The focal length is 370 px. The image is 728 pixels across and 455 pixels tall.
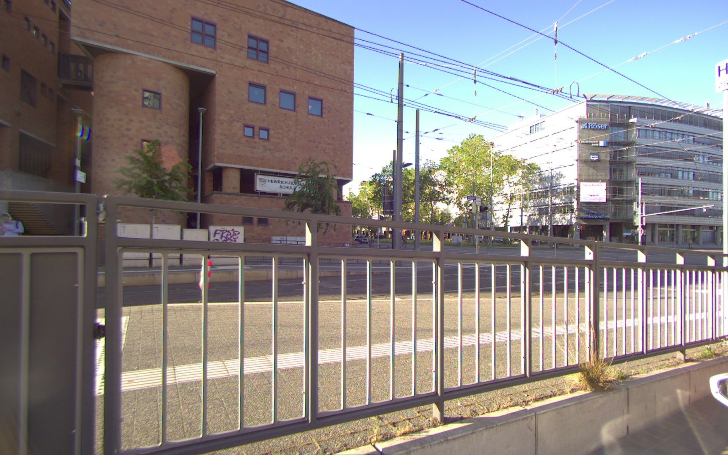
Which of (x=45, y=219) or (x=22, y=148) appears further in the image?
(x=22, y=148)

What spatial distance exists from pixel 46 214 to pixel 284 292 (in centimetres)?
2855

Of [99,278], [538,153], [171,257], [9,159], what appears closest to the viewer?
[99,278]

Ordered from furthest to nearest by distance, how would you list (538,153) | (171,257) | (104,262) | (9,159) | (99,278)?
(538,153)
(9,159)
(171,257)
(104,262)
(99,278)

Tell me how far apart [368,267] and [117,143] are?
827 inches

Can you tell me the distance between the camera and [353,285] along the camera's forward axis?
9895 mm

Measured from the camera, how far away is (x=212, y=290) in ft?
28.4

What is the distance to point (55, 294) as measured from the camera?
803 cm

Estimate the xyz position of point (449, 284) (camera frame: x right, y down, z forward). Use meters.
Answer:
(2.31, 1.44, 10.38)

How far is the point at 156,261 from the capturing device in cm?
1224

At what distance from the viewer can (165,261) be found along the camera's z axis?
40.7 feet

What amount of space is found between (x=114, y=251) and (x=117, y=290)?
11.3 ft

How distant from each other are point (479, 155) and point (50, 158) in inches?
2256

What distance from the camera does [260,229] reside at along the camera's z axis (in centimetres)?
2987

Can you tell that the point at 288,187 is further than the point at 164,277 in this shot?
Yes

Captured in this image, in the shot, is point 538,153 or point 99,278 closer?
point 99,278

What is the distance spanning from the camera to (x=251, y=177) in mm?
35388

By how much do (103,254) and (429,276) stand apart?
33.5ft

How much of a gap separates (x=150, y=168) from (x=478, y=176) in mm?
55714

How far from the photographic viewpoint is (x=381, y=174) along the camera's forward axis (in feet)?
239

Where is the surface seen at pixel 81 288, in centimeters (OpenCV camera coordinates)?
(-672, 131, 879)

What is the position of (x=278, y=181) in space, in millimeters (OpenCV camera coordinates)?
(-7285, -3874, 30898)

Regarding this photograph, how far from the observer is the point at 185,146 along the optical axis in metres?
28.8
